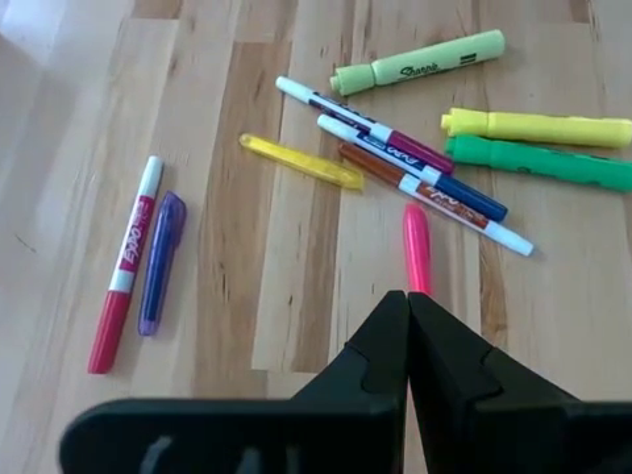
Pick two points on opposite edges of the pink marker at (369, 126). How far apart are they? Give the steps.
Physical span ≈ 13.6 cm
Edge pixels: (276, 80), (452, 167)
Apparent span = √((452 − 276)² + (167 − 80)²) = 196 px
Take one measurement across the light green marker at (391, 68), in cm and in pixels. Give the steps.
Physical span ≈ 12.4 cm
Edge pixels: (331, 84), (504, 41)
Apparent span = √((504 − 331)² + (84 − 41)²) = 178 px
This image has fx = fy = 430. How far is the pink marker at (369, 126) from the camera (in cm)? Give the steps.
Distance = focal length × physical span / apparent span = 430 × 13.6 / 196 = 29.8 cm
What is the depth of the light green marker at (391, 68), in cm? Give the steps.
Distance = focal length × physical span / apparent span = 430 × 12.4 / 178 = 30.0 cm
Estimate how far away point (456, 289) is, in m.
0.26
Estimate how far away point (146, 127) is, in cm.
29.1
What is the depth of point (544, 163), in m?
0.27
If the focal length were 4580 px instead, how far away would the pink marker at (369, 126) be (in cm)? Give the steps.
Distance = focal length × physical span / apparent span = 4580 × 13.6 / 196 = 317.8 cm
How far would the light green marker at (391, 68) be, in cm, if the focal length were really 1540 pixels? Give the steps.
Distance = focal length × physical span / apparent span = 1540 × 12.4 / 178 = 107.3 cm
